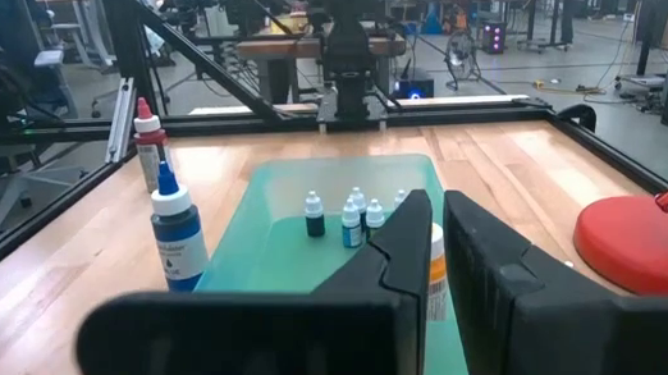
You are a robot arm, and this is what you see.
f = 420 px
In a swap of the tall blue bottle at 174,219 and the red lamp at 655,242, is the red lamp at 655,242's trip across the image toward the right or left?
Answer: left
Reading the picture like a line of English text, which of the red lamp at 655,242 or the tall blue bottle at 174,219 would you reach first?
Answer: the tall blue bottle
